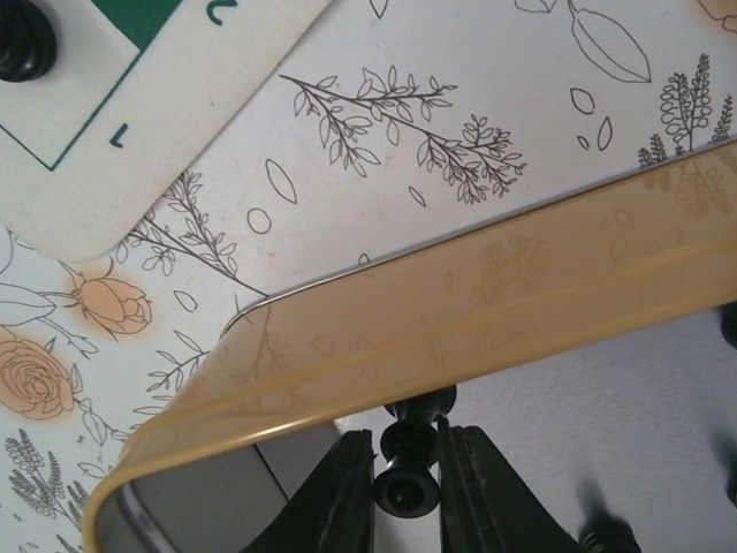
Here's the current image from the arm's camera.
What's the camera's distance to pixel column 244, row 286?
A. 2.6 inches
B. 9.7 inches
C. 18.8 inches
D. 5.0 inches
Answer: D.
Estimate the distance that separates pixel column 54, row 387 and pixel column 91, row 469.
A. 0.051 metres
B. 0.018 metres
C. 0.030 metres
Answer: C.
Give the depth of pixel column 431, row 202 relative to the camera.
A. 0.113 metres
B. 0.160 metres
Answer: A.
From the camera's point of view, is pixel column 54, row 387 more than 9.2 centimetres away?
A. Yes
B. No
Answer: A.
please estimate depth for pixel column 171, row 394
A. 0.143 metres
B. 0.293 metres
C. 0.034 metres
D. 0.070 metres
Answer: A.
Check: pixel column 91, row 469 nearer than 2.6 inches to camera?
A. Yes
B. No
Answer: B.
